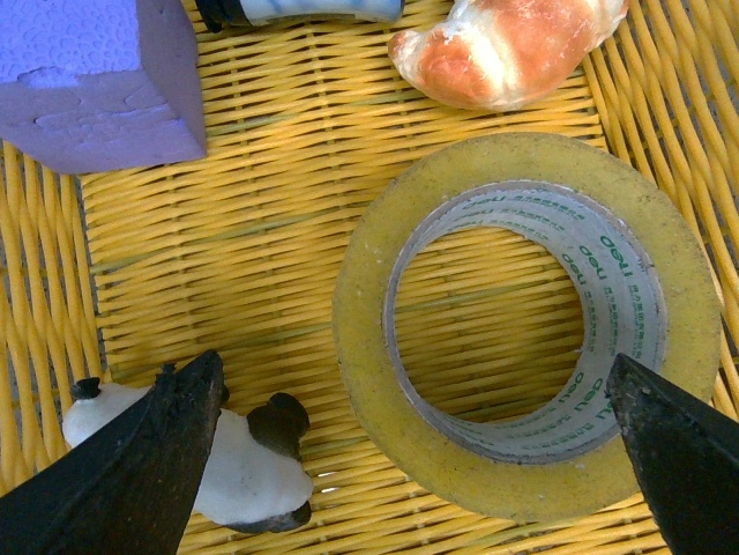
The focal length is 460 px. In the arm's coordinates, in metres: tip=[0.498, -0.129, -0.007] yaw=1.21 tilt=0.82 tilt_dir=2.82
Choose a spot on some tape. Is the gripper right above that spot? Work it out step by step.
Tape: at (367, 347)
Going straight down, the gripper lands at: (407, 380)
Offset right in the image ≈ -0.012 m
Offset up in the image ≈ 0.009 m
Image right, in the arm's axes = (cos(yaw), sin(yaw)) = (cos(1.21), sin(1.21)) = (0.353, 0.936)
Image up, in the arm's axes = (-sin(yaw), cos(yaw)) = (-0.936, 0.353)
Move = offset right × image right + offset up × image up = -0.012 × (0.353, 0.936) + 0.009 × (-0.936, 0.353) = (-0.013, -0.008) m
New position = tip + move = (0.498, -0.129) + (-0.013, -0.008) = (0.485, -0.137) m
Distance to move = √((-0.013)² + (-0.008)²) = 0.015 m
Lined up (within 0.02 m)? 0.015 < 0.02, so yes
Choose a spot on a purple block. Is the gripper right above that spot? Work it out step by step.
Purple block: at (92, 80)
Going straight down, the gripper lands at: (407, 380)
Offset right in the image ≈ -0.090 m
Offset up in the image ≈ 0.079 m
Image right, in the arm's axes = (cos(yaw), sin(yaw)) = (cos(1.21), sin(1.21)) = (0.353, 0.936)
Image up, in the arm's axes = (-sin(yaw), cos(yaw)) = (-0.936, 0.353)
Move = offset right × image right + offset up × image up = -0.090 × (0.353, 0.936) + 0.079 × (-0.936, 0.353) = (-0.106, -0.056) m
New position = tip + move = (0.498, -0.129) + (-0.106, -0.056) = (0.392, -0.185) m
Distance to move = √((-0.106)² + (-0.056)²) = 0.120 m
Lined up (within 0.02 m)? 0.120 ≥ 0.02, so no
